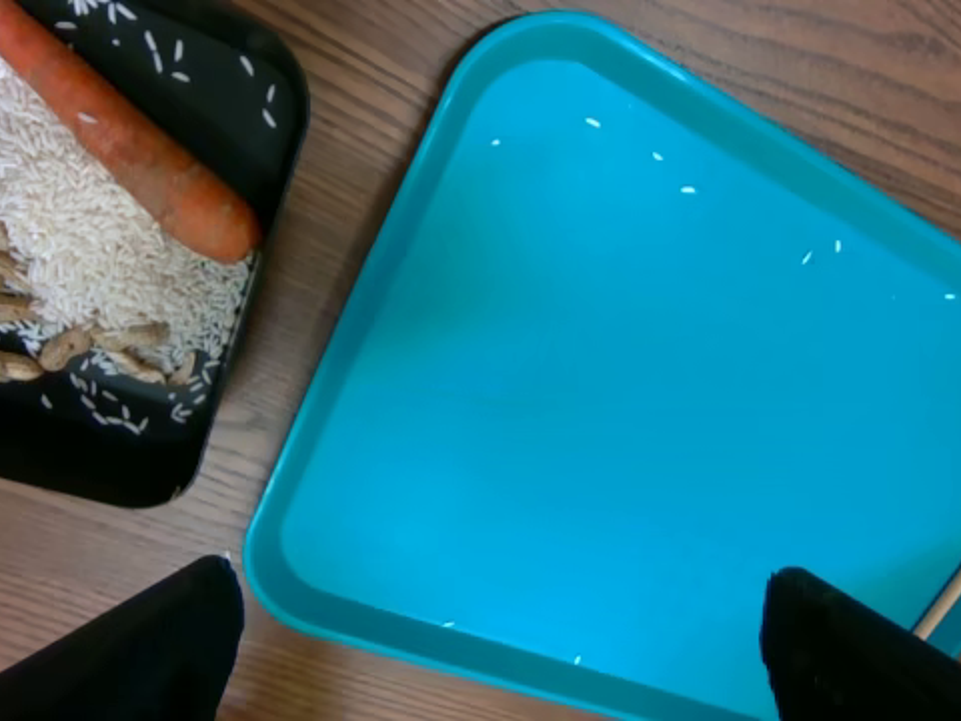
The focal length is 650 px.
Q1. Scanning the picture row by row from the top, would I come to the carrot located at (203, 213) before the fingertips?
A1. yes

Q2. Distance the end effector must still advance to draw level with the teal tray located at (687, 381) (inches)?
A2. 8 in

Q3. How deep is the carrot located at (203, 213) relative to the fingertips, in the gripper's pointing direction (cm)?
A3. 16 cm

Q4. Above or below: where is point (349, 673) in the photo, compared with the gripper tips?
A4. below

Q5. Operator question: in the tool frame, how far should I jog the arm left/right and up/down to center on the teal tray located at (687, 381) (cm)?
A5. 9 cm to the right, then 8 cm down

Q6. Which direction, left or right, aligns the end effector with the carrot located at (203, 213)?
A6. left

